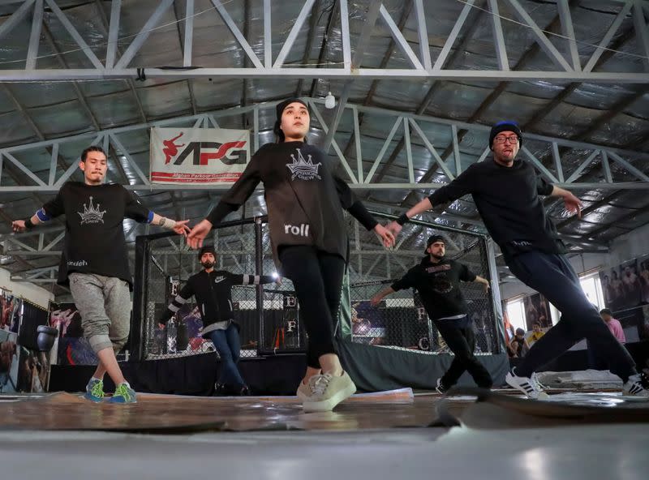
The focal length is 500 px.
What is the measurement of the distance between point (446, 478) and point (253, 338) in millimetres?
6349

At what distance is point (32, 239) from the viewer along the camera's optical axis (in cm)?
1397

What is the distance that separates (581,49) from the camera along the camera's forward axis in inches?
286

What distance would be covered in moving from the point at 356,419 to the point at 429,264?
10.4ft

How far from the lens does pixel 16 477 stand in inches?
19.1

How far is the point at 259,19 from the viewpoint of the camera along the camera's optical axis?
7914 mm

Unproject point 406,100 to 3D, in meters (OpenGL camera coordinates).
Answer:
(1.63, 2.80, -10.01)

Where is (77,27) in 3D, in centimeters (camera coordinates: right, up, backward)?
(-338, 291, -684)

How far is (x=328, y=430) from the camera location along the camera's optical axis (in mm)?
711

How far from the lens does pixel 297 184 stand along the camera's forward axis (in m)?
2.05

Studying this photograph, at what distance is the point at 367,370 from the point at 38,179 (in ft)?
23.1

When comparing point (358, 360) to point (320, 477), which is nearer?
point (320, 477)

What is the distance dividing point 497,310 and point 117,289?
4.19 metres

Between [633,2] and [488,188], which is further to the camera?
[633,2]

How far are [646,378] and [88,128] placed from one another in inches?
375

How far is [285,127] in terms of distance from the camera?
7.48 ft

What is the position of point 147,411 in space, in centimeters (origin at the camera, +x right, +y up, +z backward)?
(-60, -58, -169)

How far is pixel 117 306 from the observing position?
2912mm

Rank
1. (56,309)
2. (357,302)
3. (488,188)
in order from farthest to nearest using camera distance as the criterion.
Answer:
(56,309), (357,302), (488,188)

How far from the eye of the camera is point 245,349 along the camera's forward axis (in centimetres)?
539

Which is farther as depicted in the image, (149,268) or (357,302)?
(357,302)

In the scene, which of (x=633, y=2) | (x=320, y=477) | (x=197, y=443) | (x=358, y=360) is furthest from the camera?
(x=633, y=2)

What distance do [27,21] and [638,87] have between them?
893 cm
